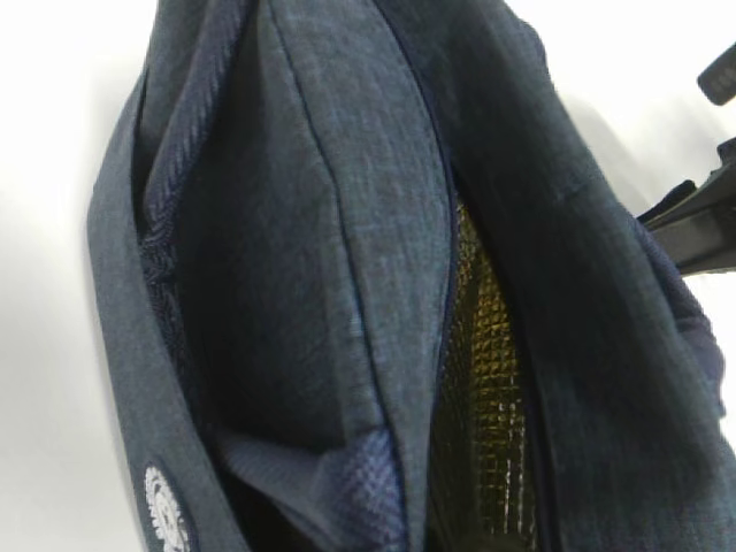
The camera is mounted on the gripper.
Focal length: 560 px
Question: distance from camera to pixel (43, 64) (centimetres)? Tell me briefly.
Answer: Depth: 31.1 centimeters.

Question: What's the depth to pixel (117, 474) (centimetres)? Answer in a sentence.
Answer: It's roughly 25.2 centimeters from the lens.

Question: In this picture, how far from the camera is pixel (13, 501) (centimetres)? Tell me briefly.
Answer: About 23.6 centimeters.

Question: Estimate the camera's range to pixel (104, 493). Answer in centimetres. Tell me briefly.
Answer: Close to 24.8 centimeters.

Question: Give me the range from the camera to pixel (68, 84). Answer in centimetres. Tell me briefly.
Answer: 31.1 centimeters or so.

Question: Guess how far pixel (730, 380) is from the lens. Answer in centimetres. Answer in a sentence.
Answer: It's roughly 39.8 centimeters from the lens.

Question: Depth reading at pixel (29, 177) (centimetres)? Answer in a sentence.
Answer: I'd estimate 28.6 centimeters.

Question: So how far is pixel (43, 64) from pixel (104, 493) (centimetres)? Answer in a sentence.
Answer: The distance is about 22.6 centimeters.

